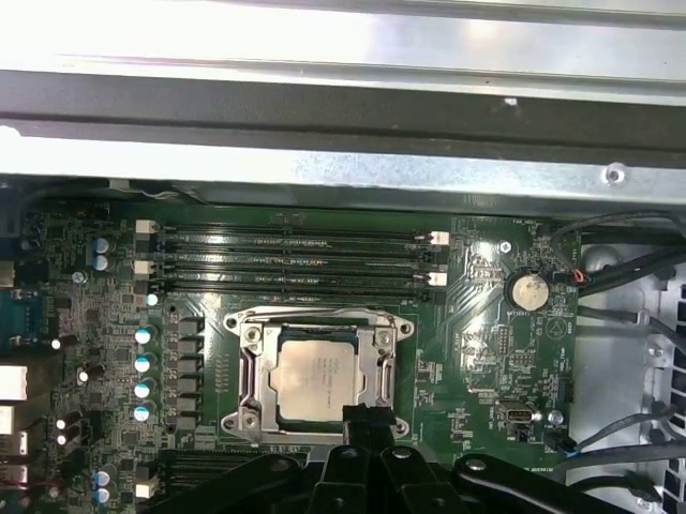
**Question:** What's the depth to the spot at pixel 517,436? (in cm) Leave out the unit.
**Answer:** 23.7

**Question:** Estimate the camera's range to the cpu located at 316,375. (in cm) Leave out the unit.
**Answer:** 22.6

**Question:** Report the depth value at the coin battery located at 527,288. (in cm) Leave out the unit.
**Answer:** 23.0

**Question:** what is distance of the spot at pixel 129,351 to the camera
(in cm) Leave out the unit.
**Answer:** 23.1

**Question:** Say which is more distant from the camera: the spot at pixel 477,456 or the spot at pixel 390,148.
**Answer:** spot at pixel 477,456

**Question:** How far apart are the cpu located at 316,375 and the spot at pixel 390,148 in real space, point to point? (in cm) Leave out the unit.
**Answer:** 16.8

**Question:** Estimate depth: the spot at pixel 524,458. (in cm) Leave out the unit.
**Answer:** 24.1

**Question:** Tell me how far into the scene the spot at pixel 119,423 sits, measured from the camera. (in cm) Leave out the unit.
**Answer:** 23.2

